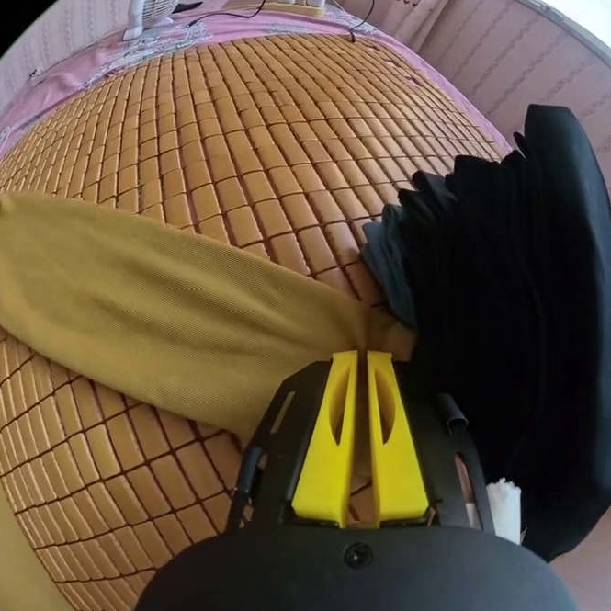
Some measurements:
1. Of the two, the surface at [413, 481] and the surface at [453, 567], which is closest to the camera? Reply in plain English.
Out of the surface at [413, 481] and the surface at [453, 567], closest to the camera is the surface at [453, 567].
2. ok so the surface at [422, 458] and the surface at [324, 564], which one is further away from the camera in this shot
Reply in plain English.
Of the surface at [422, 458] and the surface at [324, 564], the one with the larger depth is the surface at [422, 458].
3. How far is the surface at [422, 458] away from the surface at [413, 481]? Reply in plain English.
The distance separating the surface at [422, 458] and the surface at [413, 481] is roughly 8 millimetres.
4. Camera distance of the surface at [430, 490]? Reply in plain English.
The range from the camera to the surface at [430, 490] is 49 millimetres.
